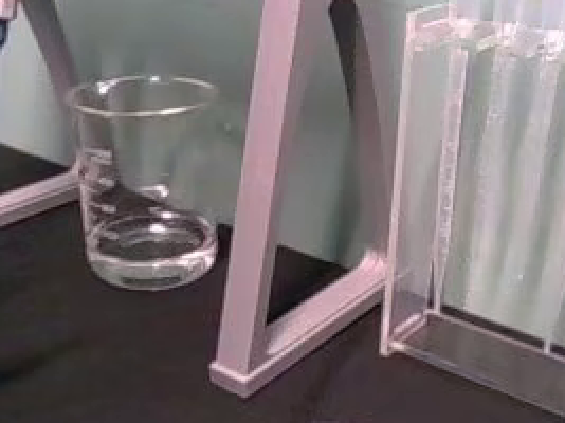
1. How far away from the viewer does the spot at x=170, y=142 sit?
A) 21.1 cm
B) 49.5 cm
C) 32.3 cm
B) 49.5 cm
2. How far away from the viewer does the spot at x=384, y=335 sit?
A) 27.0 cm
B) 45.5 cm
B) 45.5 cm
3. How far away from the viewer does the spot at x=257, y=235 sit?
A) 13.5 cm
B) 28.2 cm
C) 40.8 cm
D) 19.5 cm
C) 40.8 cm
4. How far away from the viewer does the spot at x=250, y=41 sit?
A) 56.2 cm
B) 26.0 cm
A) 56.2 cm
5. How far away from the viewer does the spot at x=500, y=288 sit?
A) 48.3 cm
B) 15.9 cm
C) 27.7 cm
A) 48.3 cm
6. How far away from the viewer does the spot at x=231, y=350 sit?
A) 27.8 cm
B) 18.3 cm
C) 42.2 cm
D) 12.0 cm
C) 42.2 cm
